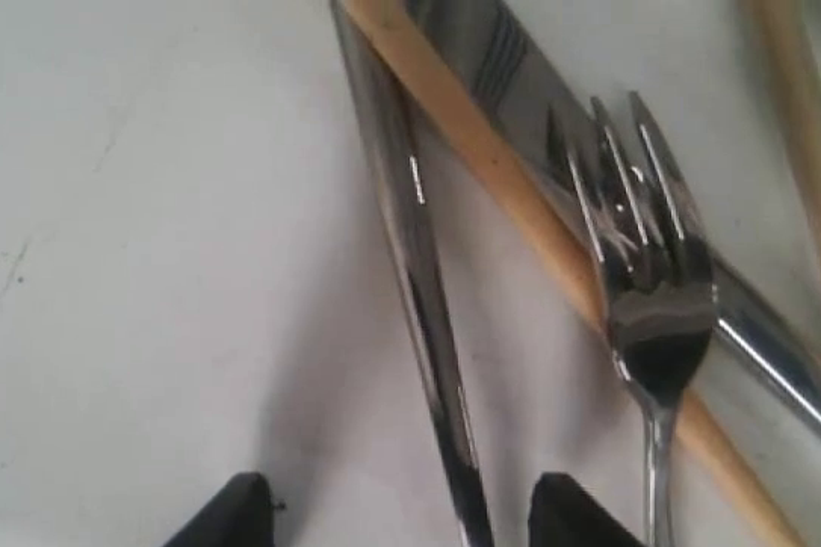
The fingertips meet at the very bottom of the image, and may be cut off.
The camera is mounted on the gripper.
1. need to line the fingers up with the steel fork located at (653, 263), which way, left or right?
Hmm, right.
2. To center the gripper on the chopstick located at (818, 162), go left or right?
Right, no doubt.
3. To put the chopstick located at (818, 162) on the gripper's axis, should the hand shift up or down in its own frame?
It's up in the gripper's frame.
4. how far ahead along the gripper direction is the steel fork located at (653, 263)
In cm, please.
Estimated 1.5 centimeters.
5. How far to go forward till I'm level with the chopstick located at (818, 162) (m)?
Approx. 0.030 meters.
